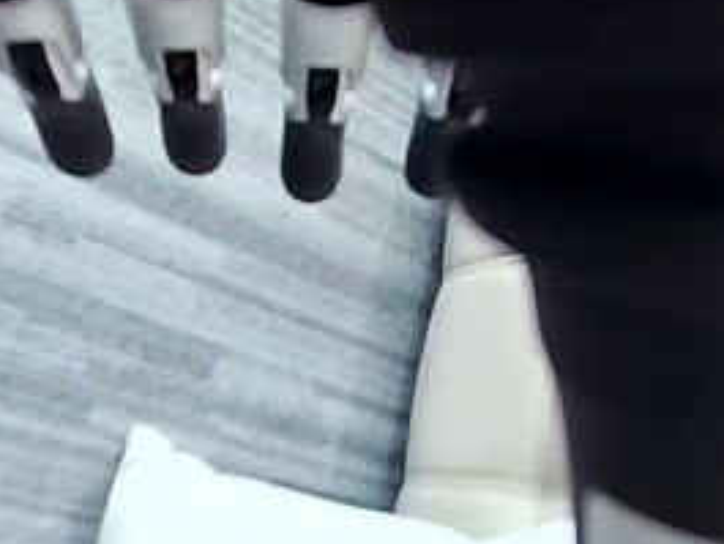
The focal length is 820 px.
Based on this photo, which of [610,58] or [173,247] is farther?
[173,247]

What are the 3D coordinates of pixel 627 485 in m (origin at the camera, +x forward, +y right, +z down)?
(0.065, 0.021, 0.017)

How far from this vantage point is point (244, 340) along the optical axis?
656 millimetres

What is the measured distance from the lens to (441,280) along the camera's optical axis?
2.579 ft

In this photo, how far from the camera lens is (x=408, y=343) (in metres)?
0.75

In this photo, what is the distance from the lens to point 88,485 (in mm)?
563

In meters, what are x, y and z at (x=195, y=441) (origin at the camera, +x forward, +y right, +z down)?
(0.617, -0.128, 0.131)

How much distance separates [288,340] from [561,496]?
245 millimetres

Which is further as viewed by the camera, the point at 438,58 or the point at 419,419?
the point at 419,419

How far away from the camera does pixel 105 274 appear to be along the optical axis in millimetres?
592

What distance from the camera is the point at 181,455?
59.8 cm

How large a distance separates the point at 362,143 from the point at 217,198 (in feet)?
0.51

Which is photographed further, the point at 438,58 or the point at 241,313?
the point at 241,313

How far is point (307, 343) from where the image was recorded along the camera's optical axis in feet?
2.26

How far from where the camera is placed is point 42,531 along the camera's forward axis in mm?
539

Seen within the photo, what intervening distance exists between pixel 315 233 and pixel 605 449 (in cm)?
64.7

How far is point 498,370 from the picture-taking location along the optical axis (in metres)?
0.69

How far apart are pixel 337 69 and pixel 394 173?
2.047 feet

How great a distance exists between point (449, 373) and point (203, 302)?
23.1cm

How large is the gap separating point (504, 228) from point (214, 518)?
0.51m

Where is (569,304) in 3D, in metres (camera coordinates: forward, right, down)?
(0.063, 0.015, 0.003)
